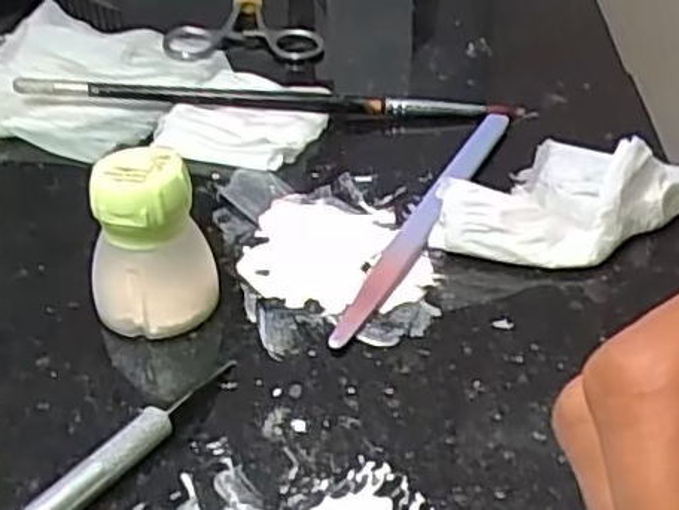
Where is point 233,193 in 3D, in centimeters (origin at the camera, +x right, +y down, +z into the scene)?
(-3.5, -2.1, 29.3)

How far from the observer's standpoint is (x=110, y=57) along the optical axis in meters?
0.373

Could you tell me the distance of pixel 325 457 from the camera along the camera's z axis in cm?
19.9

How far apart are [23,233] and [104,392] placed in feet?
0.273

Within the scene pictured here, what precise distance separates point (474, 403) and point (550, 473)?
0.086 feet

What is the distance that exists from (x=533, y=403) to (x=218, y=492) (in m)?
0.078

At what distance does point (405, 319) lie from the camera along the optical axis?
0.238m

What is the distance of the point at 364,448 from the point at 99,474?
0.059 meters

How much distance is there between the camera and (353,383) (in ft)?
0.717

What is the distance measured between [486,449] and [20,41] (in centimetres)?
27.2

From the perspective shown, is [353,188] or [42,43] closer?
[353,188]

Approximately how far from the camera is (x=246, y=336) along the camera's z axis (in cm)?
23.5

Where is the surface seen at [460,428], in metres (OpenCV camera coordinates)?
(0.029, 0.041, 0.207)

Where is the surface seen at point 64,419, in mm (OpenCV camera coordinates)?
(-65, 39, 210)

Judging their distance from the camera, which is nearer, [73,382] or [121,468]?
[121,468]

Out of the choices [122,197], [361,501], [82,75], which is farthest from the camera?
[82,75]

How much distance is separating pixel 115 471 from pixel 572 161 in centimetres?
18.2

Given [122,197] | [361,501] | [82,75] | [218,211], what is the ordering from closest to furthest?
[361,501] < [122,197] < [218,211] < [82,75]

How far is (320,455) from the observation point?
200mm

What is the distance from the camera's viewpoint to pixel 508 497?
7.50 inches

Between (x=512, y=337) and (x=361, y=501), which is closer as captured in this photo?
(x=361, y=501)

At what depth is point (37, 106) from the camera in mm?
340

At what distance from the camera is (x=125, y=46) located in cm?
38.1
